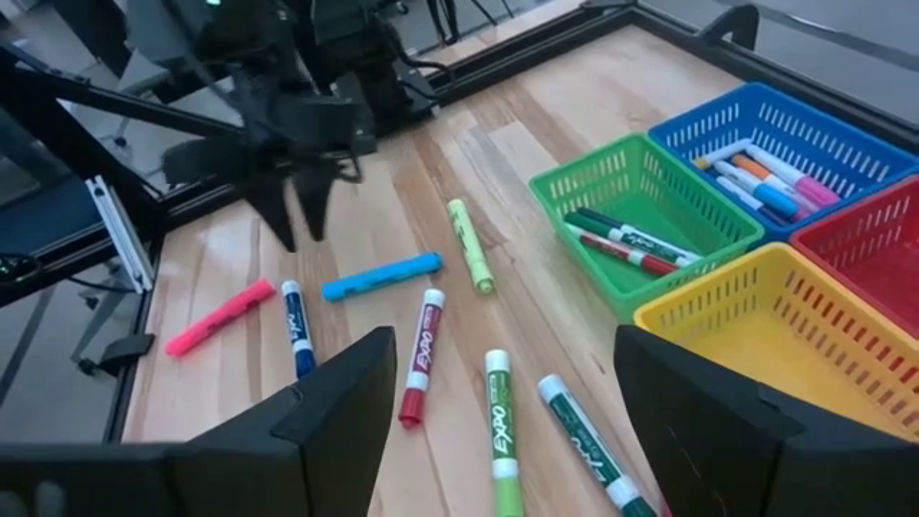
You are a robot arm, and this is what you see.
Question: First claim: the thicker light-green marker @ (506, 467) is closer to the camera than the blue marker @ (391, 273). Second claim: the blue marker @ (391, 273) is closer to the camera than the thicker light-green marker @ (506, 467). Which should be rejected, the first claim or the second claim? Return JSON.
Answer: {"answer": "the second claim"}

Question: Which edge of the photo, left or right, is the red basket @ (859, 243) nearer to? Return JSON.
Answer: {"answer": "right"}

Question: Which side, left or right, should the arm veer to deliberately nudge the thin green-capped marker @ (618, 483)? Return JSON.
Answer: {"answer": "right"}

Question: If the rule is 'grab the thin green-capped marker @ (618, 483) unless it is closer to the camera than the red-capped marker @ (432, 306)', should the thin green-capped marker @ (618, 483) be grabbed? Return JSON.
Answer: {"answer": "no"}

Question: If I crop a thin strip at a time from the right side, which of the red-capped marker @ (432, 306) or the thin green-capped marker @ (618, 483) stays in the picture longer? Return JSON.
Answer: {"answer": "the red-capped marker"}

